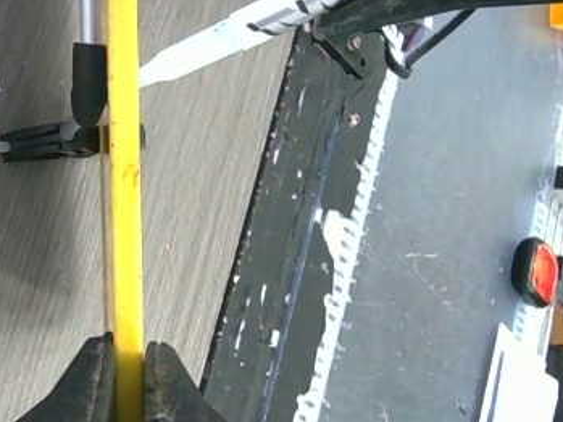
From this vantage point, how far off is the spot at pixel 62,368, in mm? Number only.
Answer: 334
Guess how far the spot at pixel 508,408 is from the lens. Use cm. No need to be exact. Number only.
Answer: 79
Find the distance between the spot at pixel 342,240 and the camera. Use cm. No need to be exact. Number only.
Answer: 54
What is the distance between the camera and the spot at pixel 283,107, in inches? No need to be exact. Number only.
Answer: 19
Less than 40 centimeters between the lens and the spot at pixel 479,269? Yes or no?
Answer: no
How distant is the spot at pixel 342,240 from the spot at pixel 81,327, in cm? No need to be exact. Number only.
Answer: 25
